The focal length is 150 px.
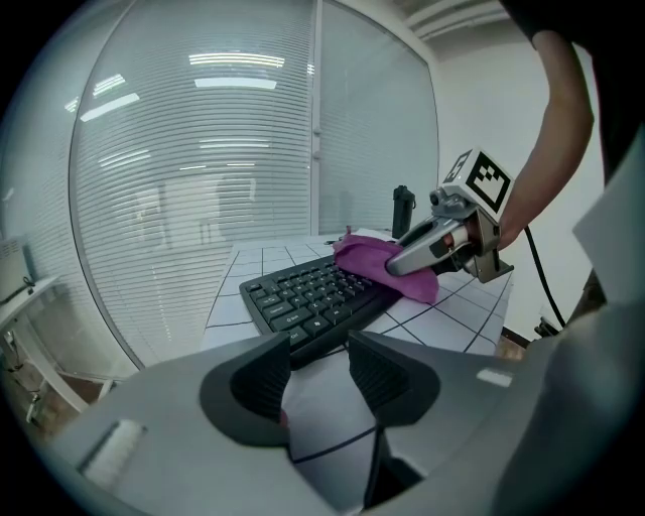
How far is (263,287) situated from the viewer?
7.46 inches

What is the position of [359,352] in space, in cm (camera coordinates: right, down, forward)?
(2.3, 5.6, 8.0)

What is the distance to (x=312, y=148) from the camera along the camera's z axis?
54.2 cm

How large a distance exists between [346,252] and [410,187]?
0.958m

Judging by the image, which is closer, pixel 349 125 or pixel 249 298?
pixel 249 298

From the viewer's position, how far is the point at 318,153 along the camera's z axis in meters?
0.558

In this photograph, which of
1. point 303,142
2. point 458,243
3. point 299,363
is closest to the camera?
point 299,363

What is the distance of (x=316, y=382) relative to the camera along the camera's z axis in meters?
0.097

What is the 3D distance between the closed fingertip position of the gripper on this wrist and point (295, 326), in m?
0.040

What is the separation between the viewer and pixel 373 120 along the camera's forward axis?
0.613 meters

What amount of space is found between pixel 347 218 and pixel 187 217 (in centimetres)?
67.7

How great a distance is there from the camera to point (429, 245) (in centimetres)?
15.1

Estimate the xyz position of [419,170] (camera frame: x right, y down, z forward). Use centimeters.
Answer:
(68.2, -60.5, 86.0)

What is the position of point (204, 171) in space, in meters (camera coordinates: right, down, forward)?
(-0.413, -0.306, 0.416)

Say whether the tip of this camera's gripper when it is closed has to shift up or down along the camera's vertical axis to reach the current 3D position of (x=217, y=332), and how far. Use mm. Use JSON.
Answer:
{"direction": "down", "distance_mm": 28}

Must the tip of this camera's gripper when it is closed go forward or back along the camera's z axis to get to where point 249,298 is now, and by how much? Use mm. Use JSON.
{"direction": "forward", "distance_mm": 65}

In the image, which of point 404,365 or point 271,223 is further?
point 271,223

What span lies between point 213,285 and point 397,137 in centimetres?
123.4

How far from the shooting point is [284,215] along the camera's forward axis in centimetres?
59.1

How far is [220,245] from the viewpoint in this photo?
0.520 metres

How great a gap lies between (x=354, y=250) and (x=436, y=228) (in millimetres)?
112

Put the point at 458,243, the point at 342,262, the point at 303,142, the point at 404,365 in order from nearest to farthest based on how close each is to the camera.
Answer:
the point at 404,365 < the point at 458,243 < the point at 342,262 < the point at 303,142

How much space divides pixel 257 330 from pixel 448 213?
0.846 feet

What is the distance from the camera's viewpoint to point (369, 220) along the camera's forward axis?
789mm

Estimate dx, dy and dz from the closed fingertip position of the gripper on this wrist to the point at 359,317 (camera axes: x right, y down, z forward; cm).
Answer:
(3.1, 0.8, 3.7)

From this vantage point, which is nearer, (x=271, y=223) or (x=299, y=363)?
(x=299, y=363)

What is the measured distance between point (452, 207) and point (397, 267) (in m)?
0.099
